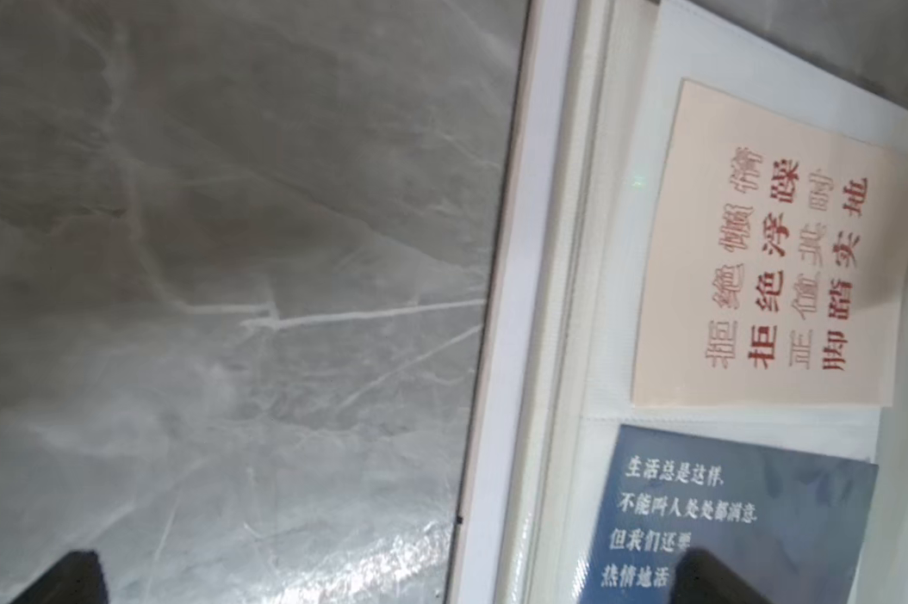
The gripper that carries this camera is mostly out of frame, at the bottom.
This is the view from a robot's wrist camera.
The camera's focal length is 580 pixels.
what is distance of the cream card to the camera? 20.7 centimeters.
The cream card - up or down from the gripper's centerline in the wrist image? Up.
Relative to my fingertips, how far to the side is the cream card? 14.4 centimeters to the right.
